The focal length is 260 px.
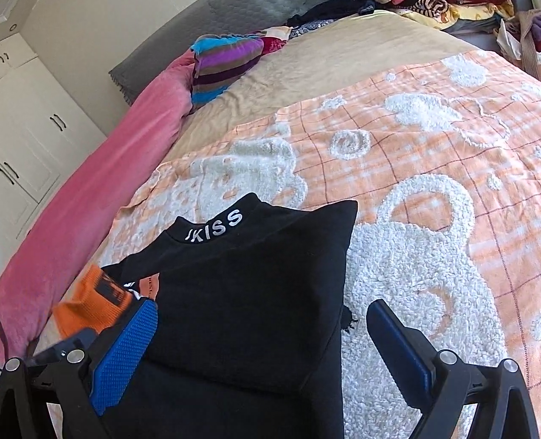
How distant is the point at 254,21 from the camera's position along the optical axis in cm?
141.2

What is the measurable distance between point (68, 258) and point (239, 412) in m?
0.660

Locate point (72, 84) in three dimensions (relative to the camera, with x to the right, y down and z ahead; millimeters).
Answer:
(-2093, -1489, 1906)

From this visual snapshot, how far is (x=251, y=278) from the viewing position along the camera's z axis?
0.802ft

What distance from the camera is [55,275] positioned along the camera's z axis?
527mm

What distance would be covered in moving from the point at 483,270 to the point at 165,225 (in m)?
0.460

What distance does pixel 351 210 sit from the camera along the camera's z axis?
0.215 m

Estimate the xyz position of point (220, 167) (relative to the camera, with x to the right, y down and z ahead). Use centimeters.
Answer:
(-8.9, -9.4, 45.8)

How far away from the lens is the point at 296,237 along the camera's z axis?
226 millimetres

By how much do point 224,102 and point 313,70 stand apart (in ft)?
1.179

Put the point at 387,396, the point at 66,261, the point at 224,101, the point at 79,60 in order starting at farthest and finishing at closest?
the point at 79,60, the point at 224,101, the point at 66,261, the point at 387,396

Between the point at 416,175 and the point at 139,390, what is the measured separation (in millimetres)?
374

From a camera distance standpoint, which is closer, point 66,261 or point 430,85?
point 430,85

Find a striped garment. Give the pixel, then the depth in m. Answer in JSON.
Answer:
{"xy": [222, 65], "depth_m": 0.954}

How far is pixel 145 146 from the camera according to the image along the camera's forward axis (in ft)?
2.397

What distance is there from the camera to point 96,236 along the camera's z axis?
604 mm

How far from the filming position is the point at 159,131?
774 millimetres

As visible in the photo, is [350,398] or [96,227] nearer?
[350,398]
